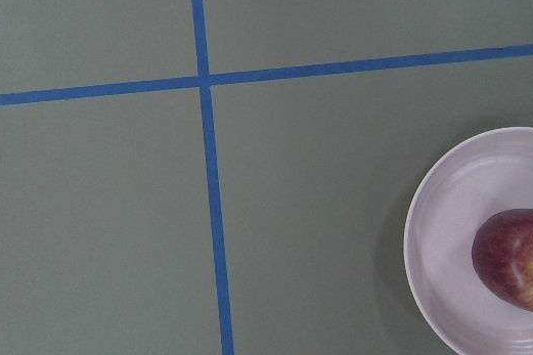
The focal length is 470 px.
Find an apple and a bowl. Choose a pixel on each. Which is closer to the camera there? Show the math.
Apple: at (524, 250), depth ≈ 35.1 cm
Bowl: at (513, 166), depth ≈ 41.7 cm
Compare the depths: 35.1 < 41.7
Closer: apple
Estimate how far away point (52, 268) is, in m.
0.417
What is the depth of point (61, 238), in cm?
42.0
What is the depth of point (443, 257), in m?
0.411
